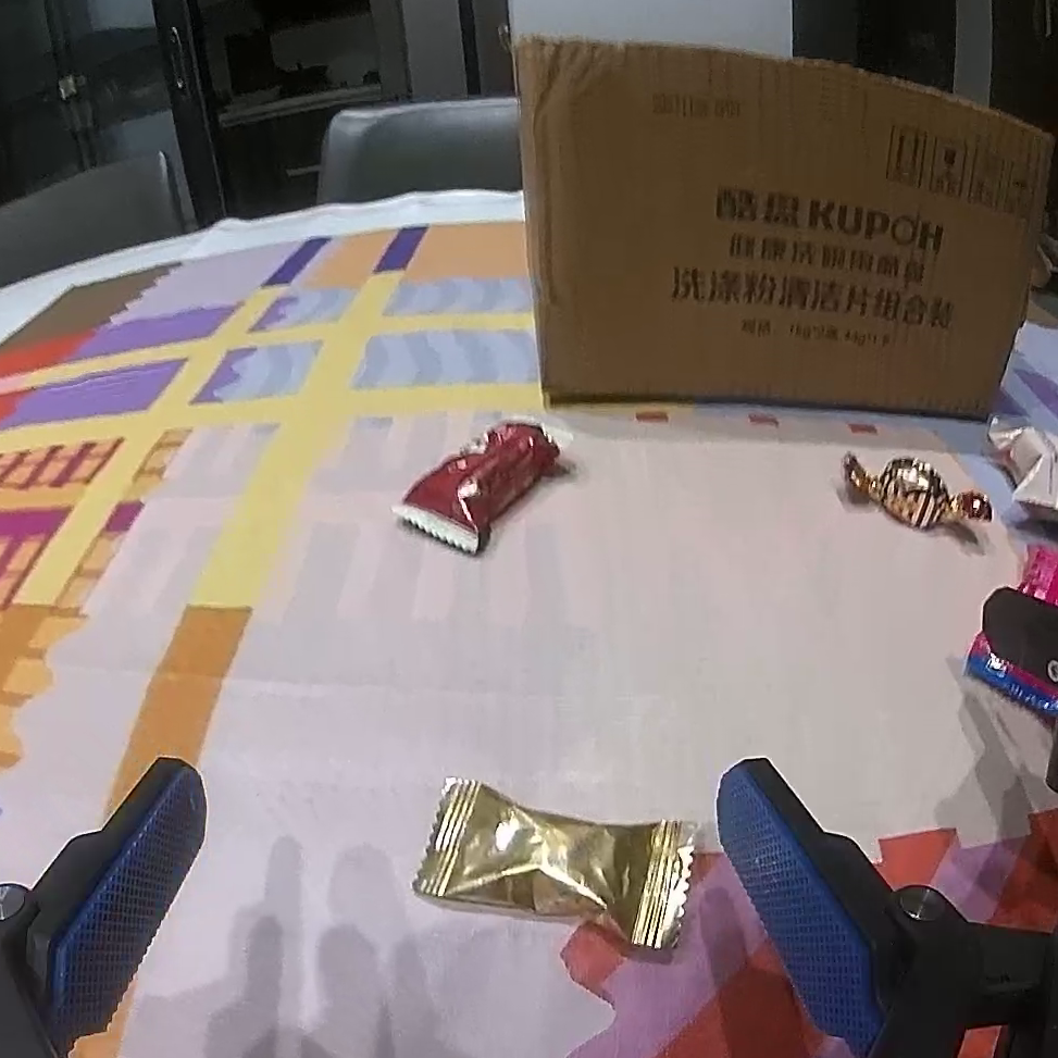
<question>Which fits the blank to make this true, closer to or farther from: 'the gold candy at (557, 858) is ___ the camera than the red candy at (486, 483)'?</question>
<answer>closer to</answer>
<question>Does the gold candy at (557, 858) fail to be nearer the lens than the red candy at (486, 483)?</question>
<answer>no</answer>
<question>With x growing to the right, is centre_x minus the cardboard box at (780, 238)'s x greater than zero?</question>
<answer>no</answer>
